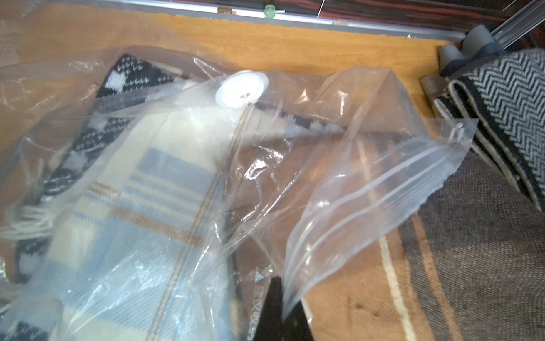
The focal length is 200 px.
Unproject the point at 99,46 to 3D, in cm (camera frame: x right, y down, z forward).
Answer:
(-25.3, -17.0, 29.4)

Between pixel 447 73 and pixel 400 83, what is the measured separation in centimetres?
13.8

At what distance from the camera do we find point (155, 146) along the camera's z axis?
220 millimetres

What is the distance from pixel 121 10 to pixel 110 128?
0.743 feet

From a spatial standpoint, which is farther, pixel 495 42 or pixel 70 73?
pixel 495 42

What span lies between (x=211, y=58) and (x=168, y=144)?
0.178 metres

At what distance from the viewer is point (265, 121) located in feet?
0.781

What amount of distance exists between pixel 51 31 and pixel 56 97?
10.5 centimetres

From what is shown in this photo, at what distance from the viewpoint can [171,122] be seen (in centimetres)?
23.6

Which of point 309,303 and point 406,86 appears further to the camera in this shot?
point 406,86

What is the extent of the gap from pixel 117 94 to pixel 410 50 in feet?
1.776

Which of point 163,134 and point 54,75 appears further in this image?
point 54,75

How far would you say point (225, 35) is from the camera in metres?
0.348

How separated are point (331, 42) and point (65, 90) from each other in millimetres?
432

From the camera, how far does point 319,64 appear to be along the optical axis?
365 millimetres

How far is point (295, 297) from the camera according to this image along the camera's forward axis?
3.06 inches

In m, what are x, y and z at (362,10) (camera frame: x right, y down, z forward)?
(0.188, -0.312, 0.410)

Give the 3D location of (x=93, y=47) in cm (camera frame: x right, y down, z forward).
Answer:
(-25.9, -16.7, 29.1)

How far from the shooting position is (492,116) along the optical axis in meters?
0.289

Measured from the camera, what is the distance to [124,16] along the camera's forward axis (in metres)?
0.321

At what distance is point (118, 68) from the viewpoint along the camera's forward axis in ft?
0.882

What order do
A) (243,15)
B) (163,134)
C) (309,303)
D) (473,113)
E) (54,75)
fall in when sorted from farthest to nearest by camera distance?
(243,15) > (473,113) > (54,75) > (163,134) > (309,303)

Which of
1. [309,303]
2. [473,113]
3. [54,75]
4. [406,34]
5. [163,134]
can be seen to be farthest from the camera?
[406,34]
